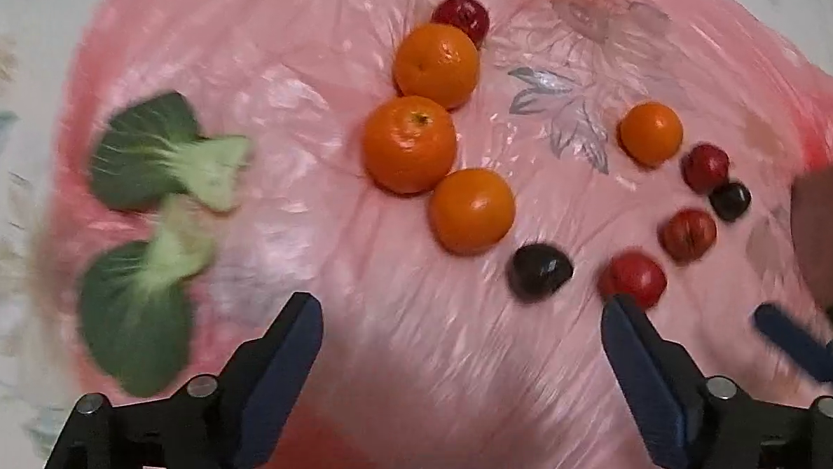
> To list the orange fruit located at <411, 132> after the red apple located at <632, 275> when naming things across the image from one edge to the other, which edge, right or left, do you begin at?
right
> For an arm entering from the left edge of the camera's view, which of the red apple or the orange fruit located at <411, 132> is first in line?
the orange fruit
